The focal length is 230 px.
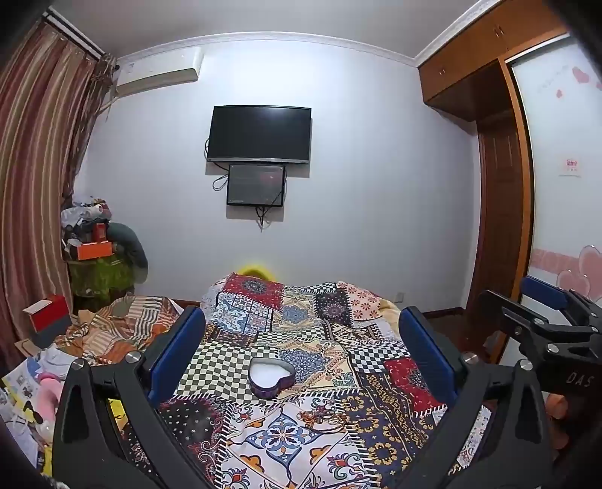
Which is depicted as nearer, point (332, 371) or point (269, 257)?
point (332, 371)

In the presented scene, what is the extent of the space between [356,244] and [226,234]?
980mm

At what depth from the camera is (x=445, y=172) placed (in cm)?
174.8

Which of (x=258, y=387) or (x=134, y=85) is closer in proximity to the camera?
(x=258, y=387)

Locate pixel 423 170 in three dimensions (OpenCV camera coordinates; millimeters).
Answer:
(1039, -616, 1720)

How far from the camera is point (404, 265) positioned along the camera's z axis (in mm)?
1821

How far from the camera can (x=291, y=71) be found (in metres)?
1.491

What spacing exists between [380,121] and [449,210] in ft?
3.288

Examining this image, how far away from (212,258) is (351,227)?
3.498 ft

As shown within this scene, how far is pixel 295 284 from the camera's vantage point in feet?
5.689

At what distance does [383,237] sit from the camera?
176.0 cm

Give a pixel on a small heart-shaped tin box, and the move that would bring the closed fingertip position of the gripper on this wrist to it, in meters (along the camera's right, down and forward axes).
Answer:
(272,378), offset (-0.060, 0.243, 0.283)

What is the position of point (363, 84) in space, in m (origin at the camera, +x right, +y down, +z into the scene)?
(0.517, -1.323, 1.565)

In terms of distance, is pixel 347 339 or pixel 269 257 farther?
pixel 269 257

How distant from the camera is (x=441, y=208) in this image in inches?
70.43

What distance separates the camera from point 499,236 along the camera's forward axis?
1.519m

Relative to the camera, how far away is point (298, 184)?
1629mm

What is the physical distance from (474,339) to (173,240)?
260.5 centimetres
